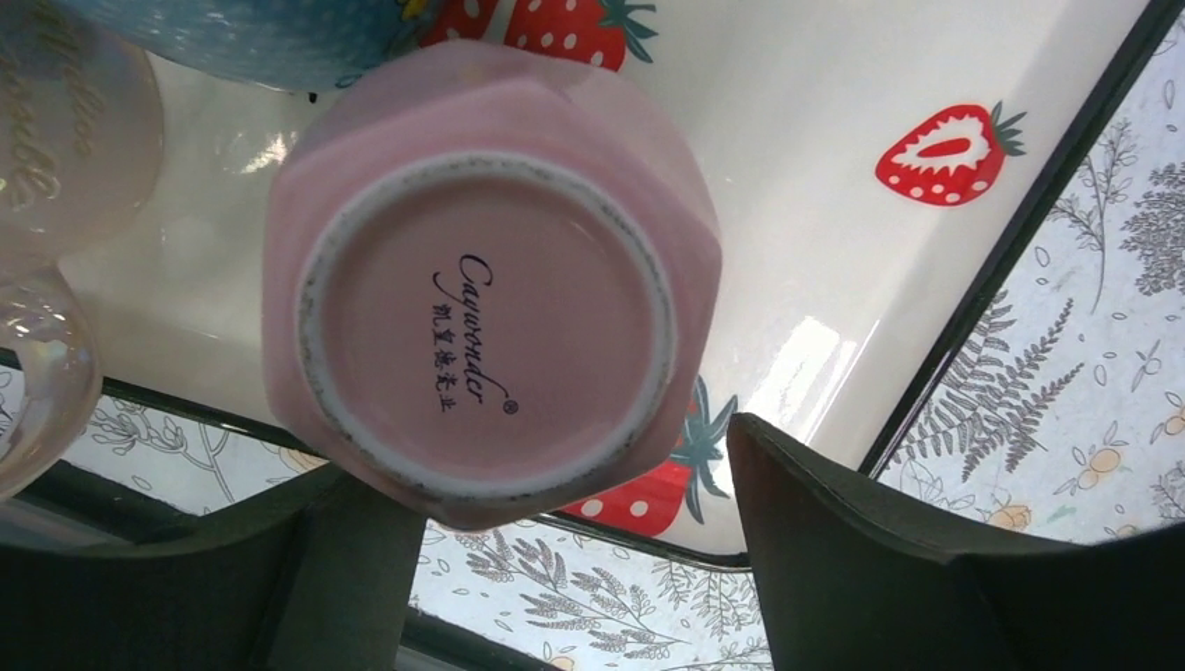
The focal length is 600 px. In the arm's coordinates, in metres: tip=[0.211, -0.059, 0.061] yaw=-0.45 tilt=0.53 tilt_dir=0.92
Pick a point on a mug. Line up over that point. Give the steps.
Mug: pixel (491, 245)
Going straight down, the gripper lands at: (569, 345)
Offset right in the picture ≈ -0.018 m
Offset up in the picture ≈ 0.053 m
Picture right, in the arm's axes = (cos(yaw), sin(yaw)) = (cos(-0.45), sin(-0.45)) = (0.900, -0.435)
Picture up, in the arm's axes = (-sin(yaw), cos(yaw)) = (0.435, 0.900)
Move = offset right × picture right + offset up × picture up = -0.018 × (0.900, -0.435) + 0.053 × (0.435, 0.900) = (0.007, 0.056) m
New position = tip + move = (0.211, -0.059) + (0.007, 0.056) = (0.218, -0.003) m
Length of the move = √(0.007² + 0.056²) = 0.056 m
Lined up already (within 0.02 m)? 0.056 ≥ 0.02, so no
